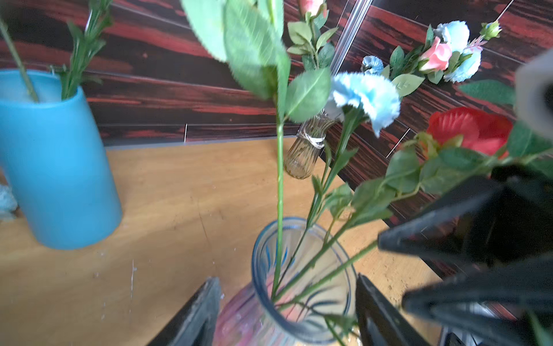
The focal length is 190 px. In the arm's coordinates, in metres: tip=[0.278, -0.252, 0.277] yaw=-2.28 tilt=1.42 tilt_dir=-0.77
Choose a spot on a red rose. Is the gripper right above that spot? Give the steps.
Red rose: at (470, 129)
Where the gripper would land: below the picture
Offset right in the picture ≈ 0.152 m
Offset up in the picture ≈ 0.121 m
Picture right, in the arm's axes = (cos(yaw), sin(yaw)) = (cos(-2.28), sin(-2.28)) = (-0.651, -0.759)
Picture up, in the arm's axes = (-sin(yaw), cos(yaw)) = (0.759, -0.651)
Move = offset right · picture right + offset up · picture up = 0.152 · (-0.651, -0.759) + 0.121 · (0.759, -0.651) = (-0.007, -0.194) m
Goal = tip + move = (0.278, -0.252) + (-0.007, -0.194) = (0.271, -0.446) m
Distance to move = √((-0.007)² + (-0.194)²) = 0.194 m
Lined up (within 0.02 m)? 0.194 ≥ 0.02, so no
